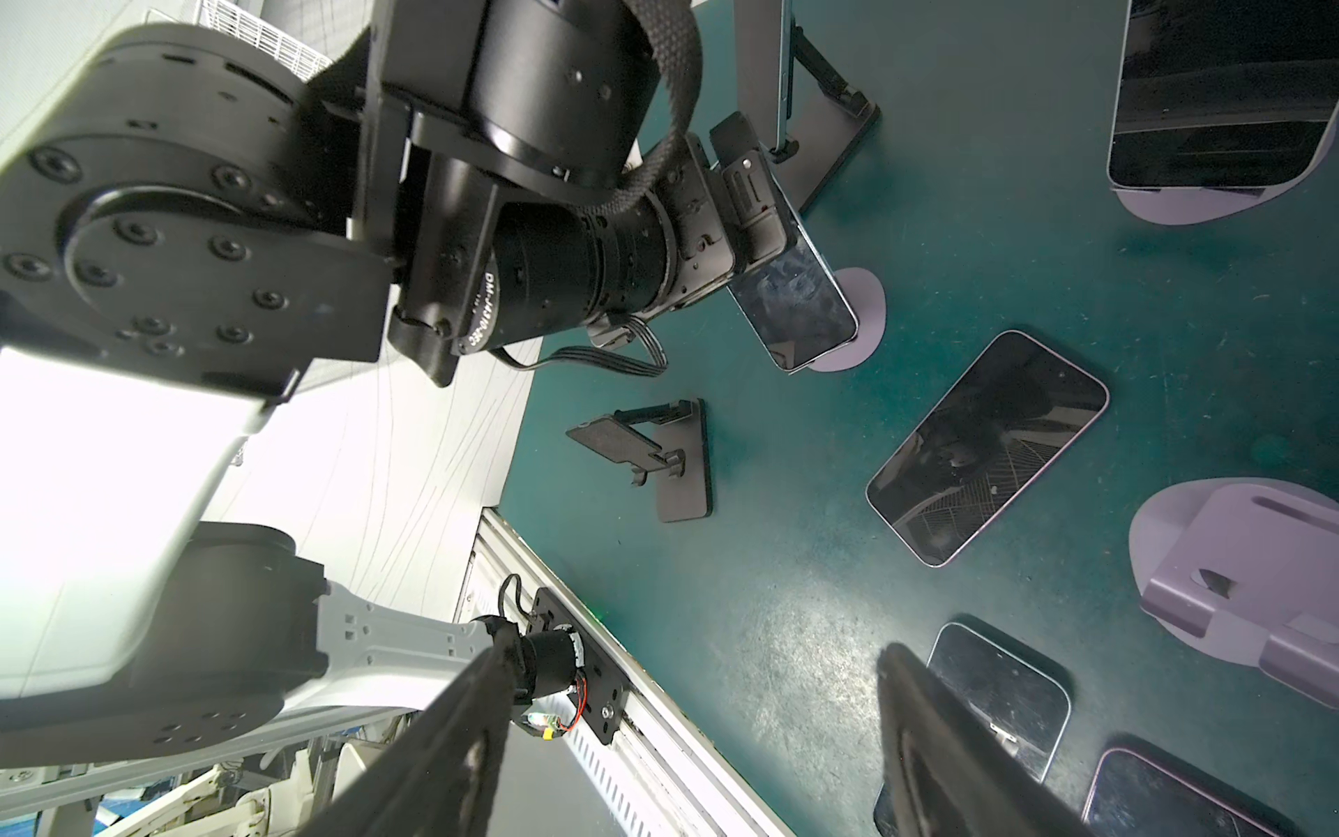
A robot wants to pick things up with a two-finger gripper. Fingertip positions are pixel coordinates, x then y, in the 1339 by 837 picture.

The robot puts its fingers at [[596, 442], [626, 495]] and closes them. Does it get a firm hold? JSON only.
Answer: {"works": false, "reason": "finger_hits_object"}

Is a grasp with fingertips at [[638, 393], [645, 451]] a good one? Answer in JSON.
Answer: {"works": false, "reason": "slips"}

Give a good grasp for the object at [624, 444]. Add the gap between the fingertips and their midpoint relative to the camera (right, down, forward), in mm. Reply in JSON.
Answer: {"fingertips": [[591, 415], [618, 467]], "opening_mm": 69, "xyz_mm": [-82, 33, 442]}

